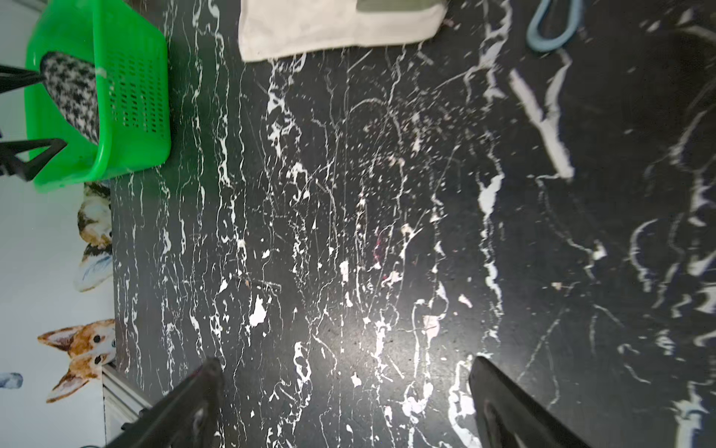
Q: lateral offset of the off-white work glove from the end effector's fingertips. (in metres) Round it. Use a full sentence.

I need to move sideways to line up with the off-white work glove, and the move is 0.02 m to the left.

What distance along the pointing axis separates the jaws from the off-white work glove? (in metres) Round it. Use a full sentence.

Ignoring sideways offset, the off-white work glove is ahead of the fingertips along the approach axis by 0.24 m.

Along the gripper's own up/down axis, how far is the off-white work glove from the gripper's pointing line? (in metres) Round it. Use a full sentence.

In the gripper frame, the vertical correction needed to align with the off-white work glove is 0.14 m up.

